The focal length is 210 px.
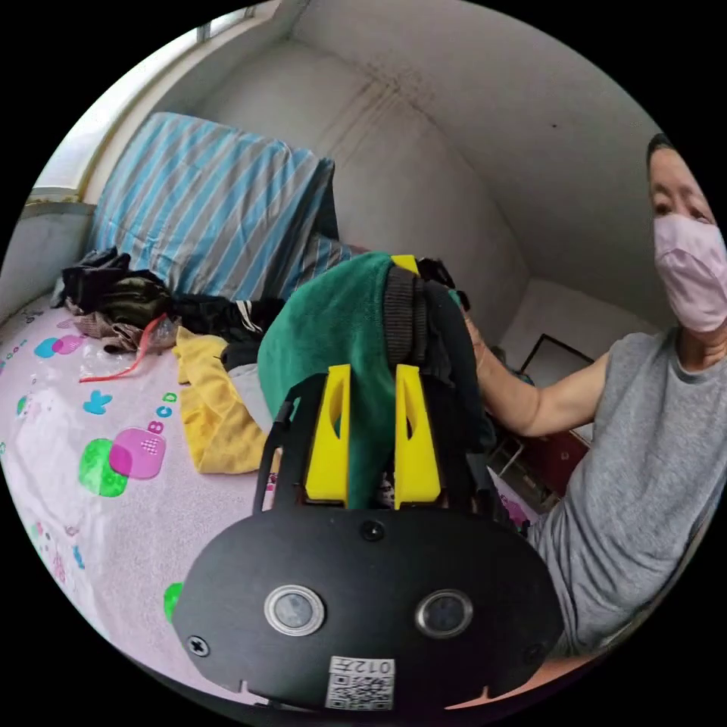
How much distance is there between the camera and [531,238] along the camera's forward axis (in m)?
2.383

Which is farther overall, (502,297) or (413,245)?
(502,297)

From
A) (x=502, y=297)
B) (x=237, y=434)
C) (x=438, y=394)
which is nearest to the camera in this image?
(x=438, y=394)

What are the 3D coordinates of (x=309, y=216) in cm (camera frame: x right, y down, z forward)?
(-29.2, -77.6, 90.7)

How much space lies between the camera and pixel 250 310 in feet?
2.898

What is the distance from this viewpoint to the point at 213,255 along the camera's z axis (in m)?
0.717

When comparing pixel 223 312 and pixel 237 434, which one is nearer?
pixel 237 434

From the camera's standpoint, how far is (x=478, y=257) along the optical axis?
2.451 meters

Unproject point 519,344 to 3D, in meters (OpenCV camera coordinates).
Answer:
(2.870, -0.466, 3.427)

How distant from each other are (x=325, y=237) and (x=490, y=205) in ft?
8.633

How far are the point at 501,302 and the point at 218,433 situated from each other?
4101mm

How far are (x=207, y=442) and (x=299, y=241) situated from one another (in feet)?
3.284

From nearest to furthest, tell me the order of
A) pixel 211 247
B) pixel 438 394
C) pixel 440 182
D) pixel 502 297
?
pixel 438 394, pixel 211 247, pixel 440 182, pixel 502 297

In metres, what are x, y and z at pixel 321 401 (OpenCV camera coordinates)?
(-0.020, 0.015, 0.095)

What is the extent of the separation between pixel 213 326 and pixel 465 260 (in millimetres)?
2774

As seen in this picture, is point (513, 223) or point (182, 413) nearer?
point (182, 413)

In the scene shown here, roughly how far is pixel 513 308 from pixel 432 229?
2.641 metres

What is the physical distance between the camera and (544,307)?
313.3cm

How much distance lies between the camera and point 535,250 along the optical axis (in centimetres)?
257.9

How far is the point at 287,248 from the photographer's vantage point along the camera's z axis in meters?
0.919

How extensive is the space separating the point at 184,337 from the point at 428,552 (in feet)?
2.844

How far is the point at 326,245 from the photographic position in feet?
3.449

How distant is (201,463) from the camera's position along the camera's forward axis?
11.98 inches
